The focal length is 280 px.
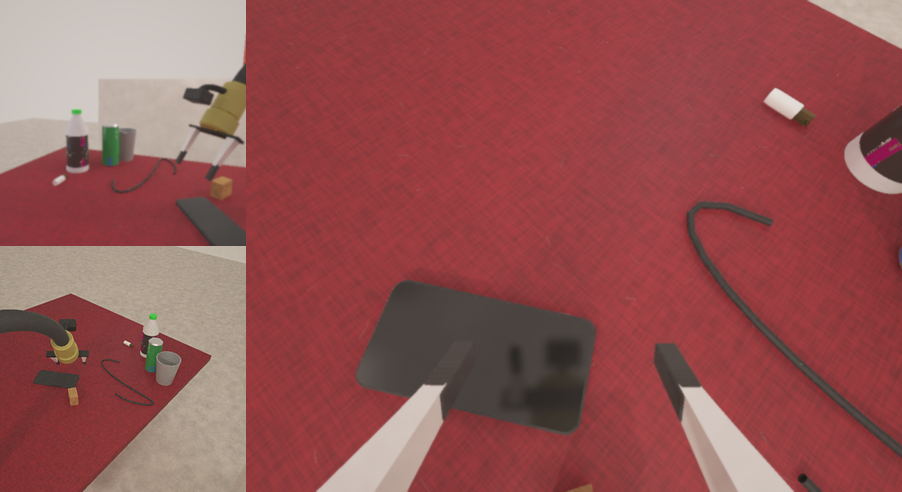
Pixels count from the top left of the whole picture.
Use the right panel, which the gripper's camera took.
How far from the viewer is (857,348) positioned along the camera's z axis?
0.695 feet

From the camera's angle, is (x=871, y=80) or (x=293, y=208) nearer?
(x=293, y=208)

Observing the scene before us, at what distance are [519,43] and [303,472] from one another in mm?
409

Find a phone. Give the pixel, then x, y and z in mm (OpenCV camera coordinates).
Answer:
(511, 354), at (-43, 75, 194)

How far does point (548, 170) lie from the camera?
0.258 m

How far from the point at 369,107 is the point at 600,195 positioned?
24.4 centimetres

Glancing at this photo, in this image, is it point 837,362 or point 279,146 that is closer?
point 837,362

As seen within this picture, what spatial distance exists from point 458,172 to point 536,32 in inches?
7.89

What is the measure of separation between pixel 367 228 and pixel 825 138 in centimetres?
43.8

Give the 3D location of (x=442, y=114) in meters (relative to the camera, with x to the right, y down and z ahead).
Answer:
(-0.130, -0.130, 0.276)

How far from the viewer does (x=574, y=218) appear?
9.50 inches

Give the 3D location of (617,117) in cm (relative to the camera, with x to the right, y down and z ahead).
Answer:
(4.4, -13.0, 28.3)

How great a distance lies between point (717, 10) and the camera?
0.348m

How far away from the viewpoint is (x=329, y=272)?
0.218 meters

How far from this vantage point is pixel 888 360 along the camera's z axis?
21.0 cm

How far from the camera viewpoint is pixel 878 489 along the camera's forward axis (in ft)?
0.596

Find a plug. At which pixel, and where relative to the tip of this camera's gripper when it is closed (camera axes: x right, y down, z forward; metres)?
(789,107), offset (0.219, -0.187, 0.150)

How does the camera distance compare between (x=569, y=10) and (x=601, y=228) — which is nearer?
(x=601, y=228)

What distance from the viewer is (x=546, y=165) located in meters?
0.259
